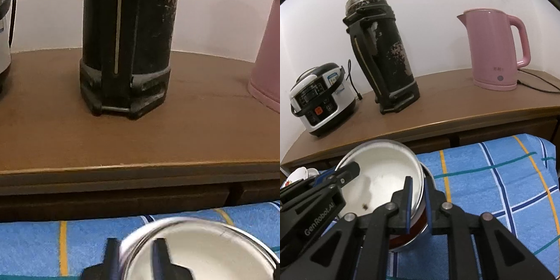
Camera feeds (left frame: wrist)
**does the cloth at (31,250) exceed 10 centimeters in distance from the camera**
yes

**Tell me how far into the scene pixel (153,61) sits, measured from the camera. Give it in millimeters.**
272 millimeters

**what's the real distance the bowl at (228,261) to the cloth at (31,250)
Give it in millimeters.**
155 millimeters

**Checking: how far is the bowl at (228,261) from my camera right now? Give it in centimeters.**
14.5 centimeters

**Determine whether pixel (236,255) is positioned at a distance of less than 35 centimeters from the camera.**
yes

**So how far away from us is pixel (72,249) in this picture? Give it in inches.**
7.5 inches

